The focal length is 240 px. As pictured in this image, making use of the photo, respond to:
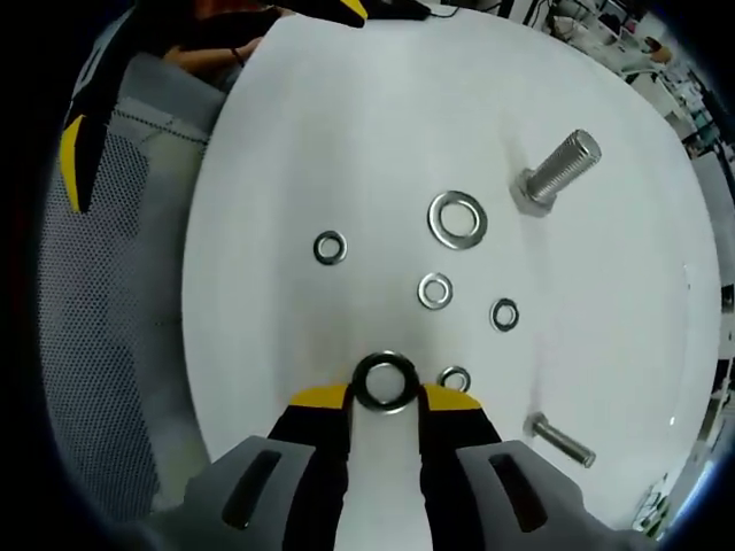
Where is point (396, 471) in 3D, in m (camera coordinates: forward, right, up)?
(0.114, 0.012, -0.116)

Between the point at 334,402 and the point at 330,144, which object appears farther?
the point at 330,144

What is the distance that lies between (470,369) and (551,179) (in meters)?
0.115

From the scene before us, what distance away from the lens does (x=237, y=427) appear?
12.1 cm

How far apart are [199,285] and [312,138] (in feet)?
0.419

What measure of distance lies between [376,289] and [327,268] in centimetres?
2.9

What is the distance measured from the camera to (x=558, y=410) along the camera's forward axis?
0.371 feet

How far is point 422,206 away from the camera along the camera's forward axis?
13.4 centimetres

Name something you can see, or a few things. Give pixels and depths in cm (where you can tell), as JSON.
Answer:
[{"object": "thin small bolt", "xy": [562, 439]}, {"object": "large upright bolt", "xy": [557, 171], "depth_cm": 9.2}]

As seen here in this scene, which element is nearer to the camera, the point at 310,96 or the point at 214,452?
the point at 214,452

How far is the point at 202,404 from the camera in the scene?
124 millimetres

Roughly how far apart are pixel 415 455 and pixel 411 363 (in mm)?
60

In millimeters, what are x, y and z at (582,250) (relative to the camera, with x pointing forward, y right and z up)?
(126, 147, 21)

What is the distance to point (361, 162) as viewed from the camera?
0.139m

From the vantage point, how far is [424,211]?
0.438 feet

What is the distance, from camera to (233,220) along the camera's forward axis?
0.455ft

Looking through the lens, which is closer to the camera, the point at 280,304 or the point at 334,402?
the point at 334,402

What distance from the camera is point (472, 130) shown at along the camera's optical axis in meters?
0.140
